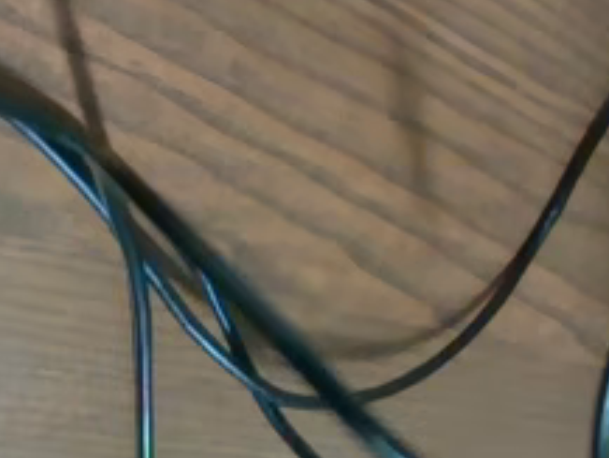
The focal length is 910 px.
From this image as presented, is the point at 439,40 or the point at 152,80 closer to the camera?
the point at 152,80

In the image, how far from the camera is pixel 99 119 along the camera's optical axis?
229 mm

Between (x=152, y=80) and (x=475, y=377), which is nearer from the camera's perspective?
(x=152, y=80)

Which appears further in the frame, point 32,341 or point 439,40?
point 439,40

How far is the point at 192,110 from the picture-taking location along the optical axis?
0.805ft

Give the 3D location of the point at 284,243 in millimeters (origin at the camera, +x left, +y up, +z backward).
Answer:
(7, -4, -278)

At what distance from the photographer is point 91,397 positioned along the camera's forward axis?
24.9cm

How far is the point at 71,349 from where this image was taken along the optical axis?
0.241m

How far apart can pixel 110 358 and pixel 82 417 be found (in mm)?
19

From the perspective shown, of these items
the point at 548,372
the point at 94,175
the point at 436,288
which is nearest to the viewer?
the point at 94,175

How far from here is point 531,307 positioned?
0.363m

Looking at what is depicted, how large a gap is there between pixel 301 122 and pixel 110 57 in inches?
2.54

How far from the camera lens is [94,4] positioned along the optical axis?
0.722 feet

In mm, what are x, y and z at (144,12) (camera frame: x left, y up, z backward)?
(40, 54, -229)

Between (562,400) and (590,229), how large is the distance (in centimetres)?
7.4

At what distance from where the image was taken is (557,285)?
36.8 cm

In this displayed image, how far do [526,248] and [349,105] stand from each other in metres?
0.106

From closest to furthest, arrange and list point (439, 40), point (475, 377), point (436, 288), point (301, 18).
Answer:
point (301, 18) → point (439, 40) → point (436, 288) → point (475, 377)

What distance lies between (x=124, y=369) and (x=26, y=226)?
0.179 ft

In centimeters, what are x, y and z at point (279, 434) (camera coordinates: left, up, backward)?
(0.9, -6.8, -29.9)

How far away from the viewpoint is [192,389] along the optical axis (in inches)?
10.67

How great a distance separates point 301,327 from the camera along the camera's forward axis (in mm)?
292

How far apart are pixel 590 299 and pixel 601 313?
0.013 meters
